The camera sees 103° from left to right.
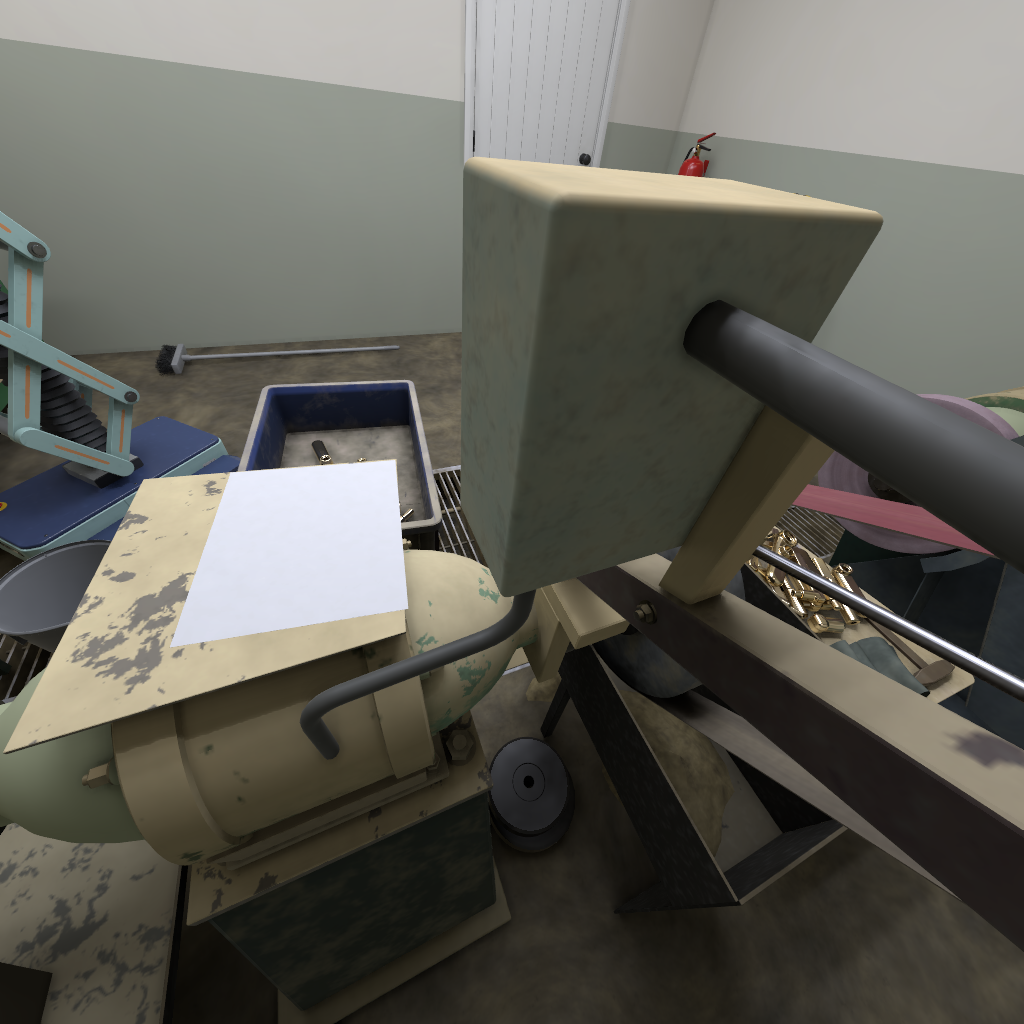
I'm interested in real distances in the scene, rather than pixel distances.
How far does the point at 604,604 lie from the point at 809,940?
3.358ft

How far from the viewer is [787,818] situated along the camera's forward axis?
0.681 m

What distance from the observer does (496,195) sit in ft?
0.472

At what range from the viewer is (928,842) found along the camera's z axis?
177 millimetres

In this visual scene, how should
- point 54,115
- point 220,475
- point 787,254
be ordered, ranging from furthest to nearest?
1. point 54,115
2. point 220,475
3. point 787,254

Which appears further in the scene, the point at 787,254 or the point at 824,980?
the point at 824,980

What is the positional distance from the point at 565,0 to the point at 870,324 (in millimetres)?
2217

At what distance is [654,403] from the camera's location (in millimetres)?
180

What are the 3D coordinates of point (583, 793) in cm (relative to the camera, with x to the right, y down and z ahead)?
(17.8, 70.0, 100.9)

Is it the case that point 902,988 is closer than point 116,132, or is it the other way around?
point 902,988

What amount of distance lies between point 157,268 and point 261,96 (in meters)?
0.991

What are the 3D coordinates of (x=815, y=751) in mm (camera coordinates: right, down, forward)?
(164, 129, 219)

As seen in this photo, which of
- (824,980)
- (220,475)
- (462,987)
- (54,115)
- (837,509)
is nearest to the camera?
(837,509)

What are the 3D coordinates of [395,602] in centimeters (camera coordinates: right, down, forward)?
(-12.1, 9.4, 42.1)

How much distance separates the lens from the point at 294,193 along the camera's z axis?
2147 millimetres

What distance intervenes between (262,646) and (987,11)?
288.4 centimetres

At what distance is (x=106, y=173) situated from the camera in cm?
186.2

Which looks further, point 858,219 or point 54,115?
point 54,115

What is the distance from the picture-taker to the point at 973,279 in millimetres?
1590

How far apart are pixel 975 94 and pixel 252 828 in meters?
2.914

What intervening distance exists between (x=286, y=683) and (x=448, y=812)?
38.6cm

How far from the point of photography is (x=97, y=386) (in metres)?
1.167

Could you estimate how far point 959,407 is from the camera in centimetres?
85.7
